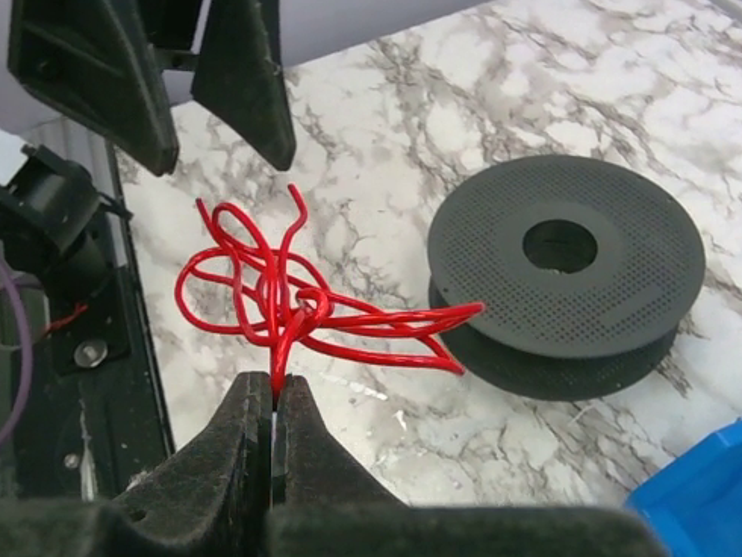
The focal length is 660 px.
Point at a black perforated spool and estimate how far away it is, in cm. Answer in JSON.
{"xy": [564, 239], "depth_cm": 53.1}
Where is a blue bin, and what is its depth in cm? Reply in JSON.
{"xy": [710, 503], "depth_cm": 42.9}
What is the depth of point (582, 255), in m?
0.52
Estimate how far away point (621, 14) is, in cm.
75.9
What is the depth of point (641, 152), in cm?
62.8
